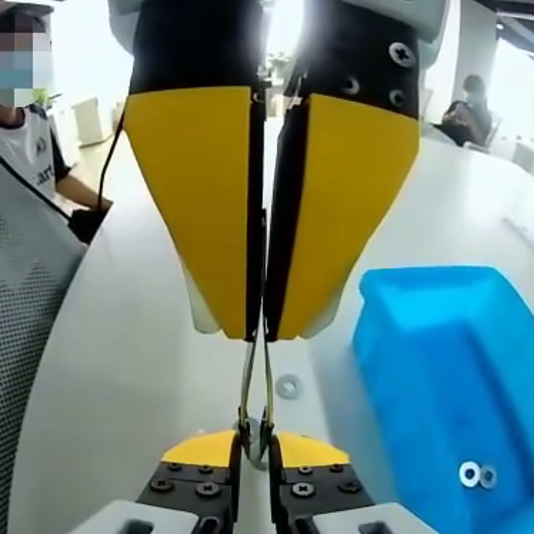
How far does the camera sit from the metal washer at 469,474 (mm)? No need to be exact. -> 116 mm
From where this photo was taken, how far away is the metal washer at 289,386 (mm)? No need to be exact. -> 167 mm
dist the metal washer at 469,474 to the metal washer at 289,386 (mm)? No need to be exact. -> 123 mm
